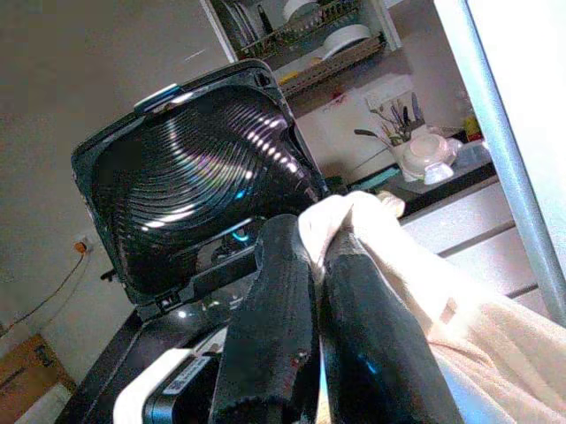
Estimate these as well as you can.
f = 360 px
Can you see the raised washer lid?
Yes.
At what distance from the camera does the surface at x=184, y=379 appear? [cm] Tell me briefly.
From the lens, the surface at x=184, y=379 is about 15.3 cm away.
